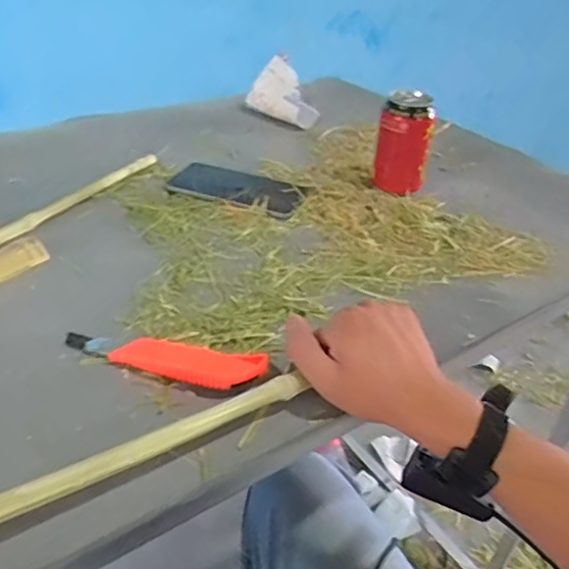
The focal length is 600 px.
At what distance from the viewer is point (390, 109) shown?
27.72 inches

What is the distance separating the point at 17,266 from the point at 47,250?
0.116ft

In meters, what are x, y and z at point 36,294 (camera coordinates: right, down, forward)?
(-0.226, 0.009, 0.554)

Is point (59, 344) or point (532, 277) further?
point (532, 277)

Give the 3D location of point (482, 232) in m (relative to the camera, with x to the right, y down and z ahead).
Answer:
(0.225, -0.060, 0.679)

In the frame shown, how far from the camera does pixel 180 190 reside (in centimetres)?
71.9

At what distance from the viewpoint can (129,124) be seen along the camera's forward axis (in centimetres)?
81.6

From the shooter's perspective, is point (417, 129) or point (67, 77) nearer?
point (417, 129)

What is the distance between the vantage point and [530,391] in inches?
66.84

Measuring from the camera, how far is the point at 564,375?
5.918 feet

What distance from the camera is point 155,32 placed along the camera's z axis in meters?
2.00

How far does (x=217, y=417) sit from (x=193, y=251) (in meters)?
0.24

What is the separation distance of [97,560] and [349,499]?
33.5 centimetres

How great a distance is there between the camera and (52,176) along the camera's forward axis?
772 millimetres

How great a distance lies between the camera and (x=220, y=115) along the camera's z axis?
0.91 metres

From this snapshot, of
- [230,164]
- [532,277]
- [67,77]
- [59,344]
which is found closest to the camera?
[59,344]

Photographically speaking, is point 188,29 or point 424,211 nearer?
point 424,211

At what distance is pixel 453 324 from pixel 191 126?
0.52 metres

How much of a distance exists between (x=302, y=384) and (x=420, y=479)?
12.5 cm

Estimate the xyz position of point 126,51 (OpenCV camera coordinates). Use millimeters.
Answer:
(-539, -793, 2075)

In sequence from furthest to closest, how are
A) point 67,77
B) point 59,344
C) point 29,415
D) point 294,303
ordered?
1. point 67,77
2. point 294,303
3. point 59,344
4. point 29,415

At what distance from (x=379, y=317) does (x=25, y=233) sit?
36.6cm

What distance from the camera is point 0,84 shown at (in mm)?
1299
